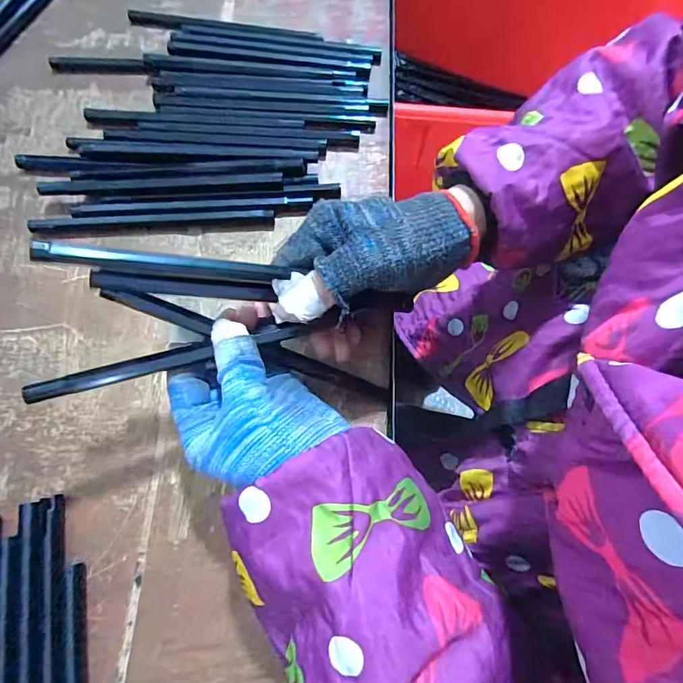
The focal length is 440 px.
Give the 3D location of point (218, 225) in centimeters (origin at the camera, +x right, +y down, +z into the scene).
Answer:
(-9.8, -9.2, 34.7)

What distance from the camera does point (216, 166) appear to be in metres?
0.348

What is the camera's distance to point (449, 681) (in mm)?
187

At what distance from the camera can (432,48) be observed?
42.58 inches

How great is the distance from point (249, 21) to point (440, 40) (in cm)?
83.8

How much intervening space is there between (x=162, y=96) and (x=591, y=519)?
43.7cm

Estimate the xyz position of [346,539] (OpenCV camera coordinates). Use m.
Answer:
(0.002, 0.087, 0.191)

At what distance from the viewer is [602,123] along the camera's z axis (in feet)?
0.824

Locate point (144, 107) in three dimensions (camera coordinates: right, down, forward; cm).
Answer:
(-17.5, -20.8, 38.8)

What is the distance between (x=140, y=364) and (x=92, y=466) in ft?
0.334

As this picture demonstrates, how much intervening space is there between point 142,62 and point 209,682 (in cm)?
48.4

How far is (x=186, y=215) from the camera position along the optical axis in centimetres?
34.4

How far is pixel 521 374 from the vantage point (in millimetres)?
326

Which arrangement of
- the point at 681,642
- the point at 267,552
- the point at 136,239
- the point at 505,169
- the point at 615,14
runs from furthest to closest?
the point at 615,14, the point at 136,239, the point at 505,169, the point at 267,552, the point at 681,642

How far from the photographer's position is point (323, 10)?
1.439 ft

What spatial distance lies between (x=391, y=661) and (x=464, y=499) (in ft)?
0.619

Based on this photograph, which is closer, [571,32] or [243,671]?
[243,671]

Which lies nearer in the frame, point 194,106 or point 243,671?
point 243,671

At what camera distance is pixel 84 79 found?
1.297 ft

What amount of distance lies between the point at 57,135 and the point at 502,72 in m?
1.153

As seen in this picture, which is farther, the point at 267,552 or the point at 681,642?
the point at 267,552

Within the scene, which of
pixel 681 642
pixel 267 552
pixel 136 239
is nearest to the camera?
pixel 681 642

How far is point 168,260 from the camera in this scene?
233 millimetres
